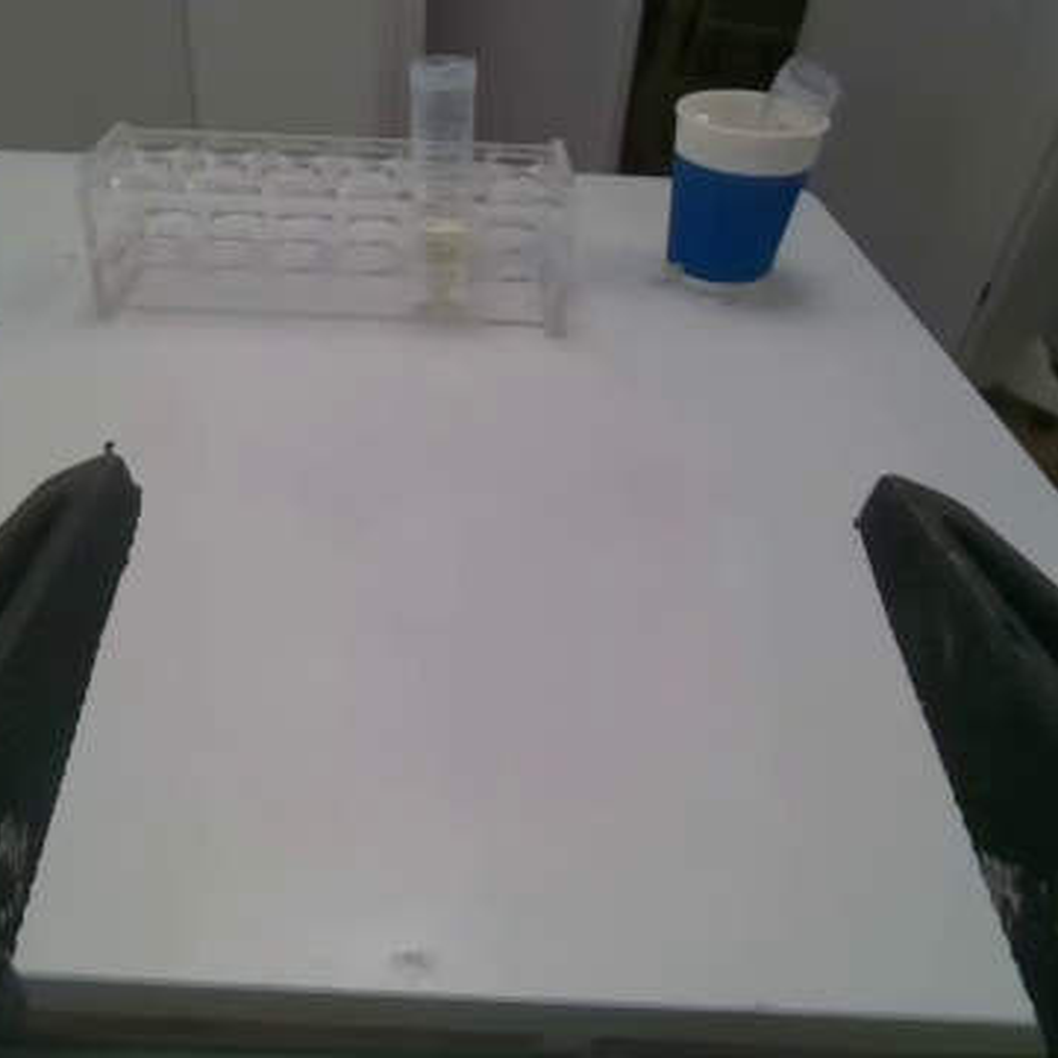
If the emptied graduated tube rolls and bumps the blue-and-white paper cup, does the blue-and-white paper cup get pushed right or left as the camera sees it?
right

To move the view from the blue-and-white paper cup over to the emptied graduated tube, should the camera pan right or left?
left

